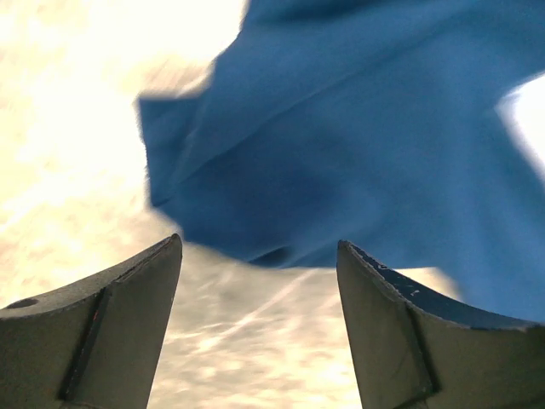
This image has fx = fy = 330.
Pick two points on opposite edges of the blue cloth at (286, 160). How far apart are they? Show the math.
Physical size ≈ 22.8 cm
Edge pixels: (148, 160), (525, 160)
Apparent size = 525 − 148 = 377 px
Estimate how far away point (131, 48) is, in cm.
15.5
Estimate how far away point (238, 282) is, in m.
0.208
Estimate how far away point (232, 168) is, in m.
0.182
